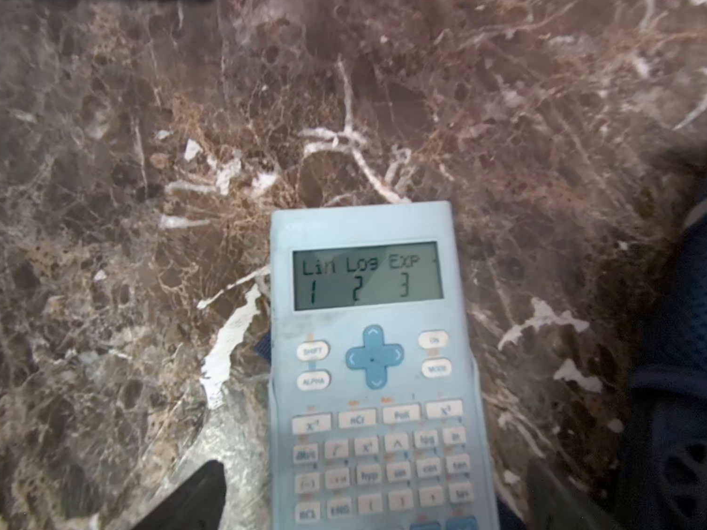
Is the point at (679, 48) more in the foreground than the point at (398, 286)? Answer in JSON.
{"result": false}
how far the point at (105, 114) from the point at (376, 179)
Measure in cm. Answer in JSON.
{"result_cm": 14.0}
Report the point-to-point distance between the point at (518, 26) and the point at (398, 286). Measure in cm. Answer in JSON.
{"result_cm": 16.5}
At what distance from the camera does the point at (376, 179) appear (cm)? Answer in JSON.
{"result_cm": 15.7}
